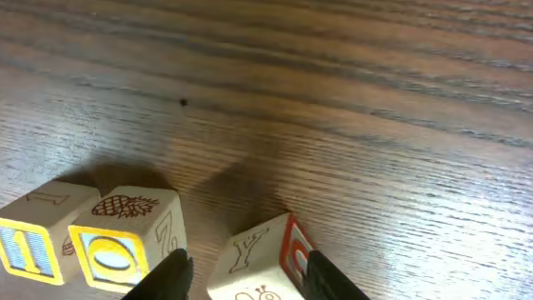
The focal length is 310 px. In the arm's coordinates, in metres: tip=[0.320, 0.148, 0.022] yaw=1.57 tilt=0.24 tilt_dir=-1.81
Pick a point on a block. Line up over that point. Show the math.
Block: pixel (27, 225)
Where the gripper would land: (265, 209)
Offset right in the image ≈ -0.090 m
Offset up in the image ≈ -0.004 m
Image right, in the arm's axes = (cos(yaw), sin(yaw)) = (cos(1.57), sin(1.57)) = (0.001, 1.000)
Image up, in the arm's axes = (-sin(yaw), cos(yaw)) = (-1.000, 0.001)
Move = offset right × image right + offset up × image up = -0.090 × (0.001, 1.000) + (-0.004) × (-1.000, 0.001) = (0.004, -0.090) m
Goal = tip + move = (0.320, 0.148) + (0.004, -0.090) = (0.324, 0.058) m
Length of the move = √(0.004² + (-0.090)²) = 0.090 m
Lined up before the move (within 0.02 m)? 0.090 ≥ 0.02, so no
